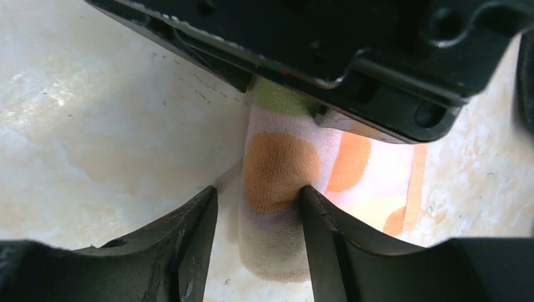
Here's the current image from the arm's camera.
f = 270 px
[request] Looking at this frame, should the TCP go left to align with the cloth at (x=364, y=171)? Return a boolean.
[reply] False
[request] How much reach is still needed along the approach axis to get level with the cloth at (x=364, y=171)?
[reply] 2.7 cm.
